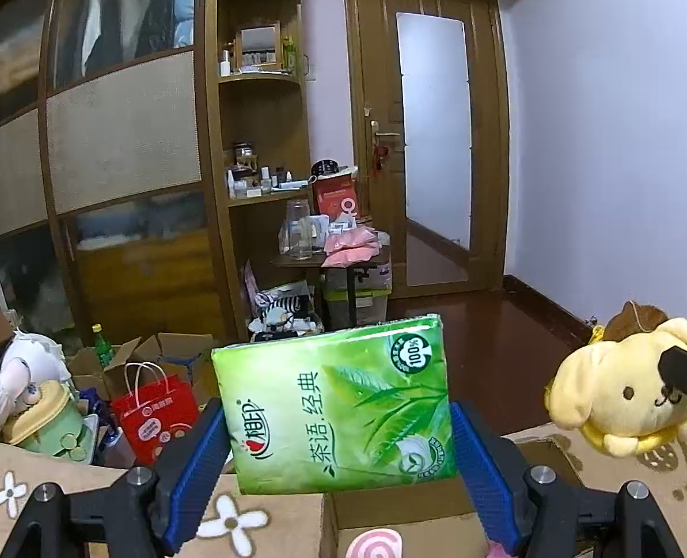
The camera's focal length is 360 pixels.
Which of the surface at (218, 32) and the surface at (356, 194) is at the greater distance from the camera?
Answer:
surface at (356, 194)
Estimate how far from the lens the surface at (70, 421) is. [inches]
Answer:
23.9
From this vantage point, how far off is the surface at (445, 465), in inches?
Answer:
3.7
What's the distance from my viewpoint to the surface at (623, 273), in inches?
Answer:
46.1
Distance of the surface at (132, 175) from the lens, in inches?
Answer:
41.5
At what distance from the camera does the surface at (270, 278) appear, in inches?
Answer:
58.1
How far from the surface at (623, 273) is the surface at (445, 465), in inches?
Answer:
62.5
